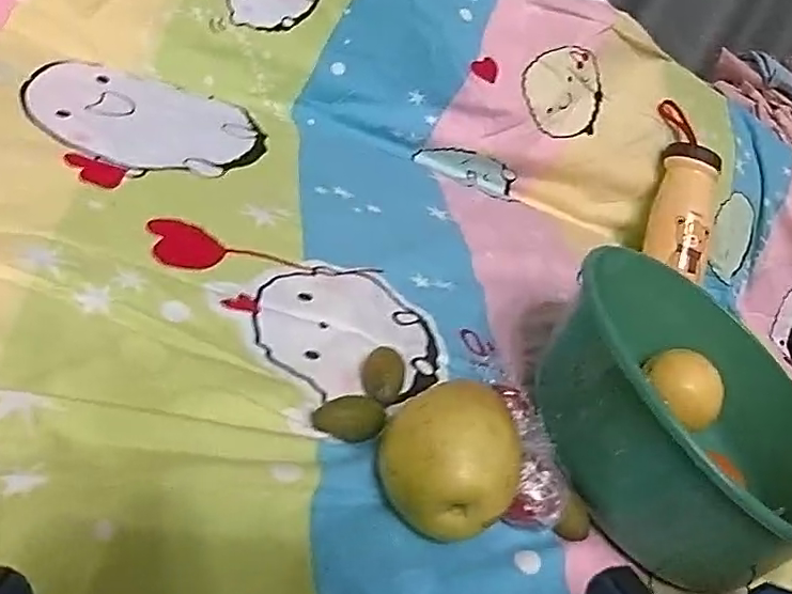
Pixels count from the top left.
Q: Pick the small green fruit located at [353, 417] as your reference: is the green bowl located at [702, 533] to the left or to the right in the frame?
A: right
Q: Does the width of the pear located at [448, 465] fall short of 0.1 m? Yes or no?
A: yes
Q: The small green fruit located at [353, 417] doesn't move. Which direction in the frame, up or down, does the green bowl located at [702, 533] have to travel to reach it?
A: up
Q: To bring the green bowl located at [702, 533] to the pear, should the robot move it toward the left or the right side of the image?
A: left
